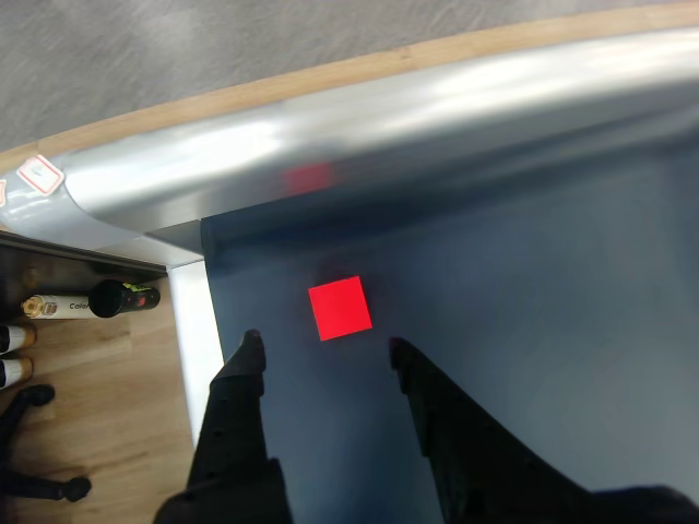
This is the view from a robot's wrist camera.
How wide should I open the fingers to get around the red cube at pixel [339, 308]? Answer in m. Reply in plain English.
For the red cube at pixel [339, 308], the width is 0.031 m.

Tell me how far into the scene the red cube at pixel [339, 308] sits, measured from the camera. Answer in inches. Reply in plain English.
The red cube at pixel [339, 308] is at a depth of 5.9 in.

